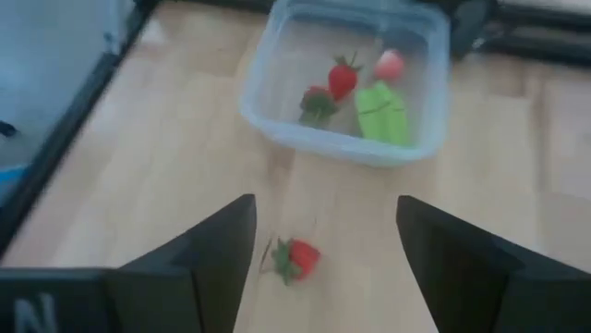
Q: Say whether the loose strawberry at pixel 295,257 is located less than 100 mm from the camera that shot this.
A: No
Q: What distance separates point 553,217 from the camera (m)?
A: Approximately 0.283 m.
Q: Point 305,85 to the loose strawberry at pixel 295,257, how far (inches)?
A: Approximately 7.2 in.
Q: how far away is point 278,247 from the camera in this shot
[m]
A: Depth: 0.272 m.
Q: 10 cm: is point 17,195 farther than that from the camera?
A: Yes
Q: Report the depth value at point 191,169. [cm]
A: Close to 30.5 cm.
